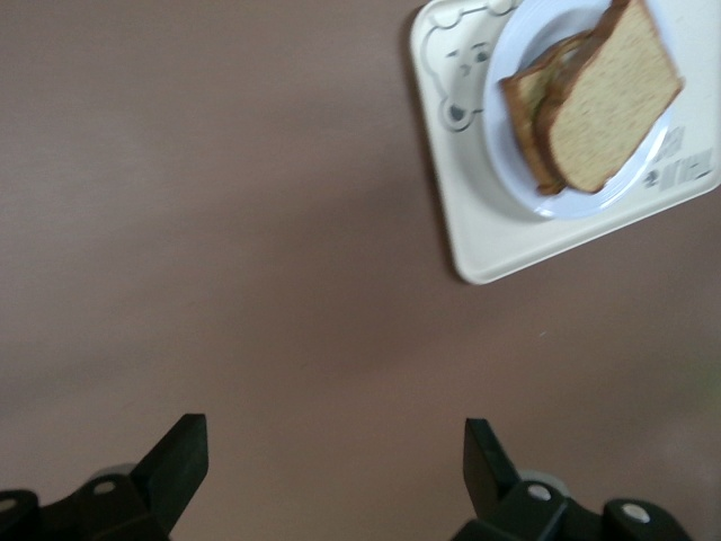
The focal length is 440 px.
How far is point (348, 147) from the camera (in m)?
0.381
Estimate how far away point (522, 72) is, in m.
0.372
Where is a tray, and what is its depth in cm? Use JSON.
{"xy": [499, 237], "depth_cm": 45.2}
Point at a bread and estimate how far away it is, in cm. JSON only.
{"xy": [606, 98], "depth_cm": 36.9}
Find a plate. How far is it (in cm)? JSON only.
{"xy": [539, 23], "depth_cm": 38.6}
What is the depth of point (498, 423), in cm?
51.5
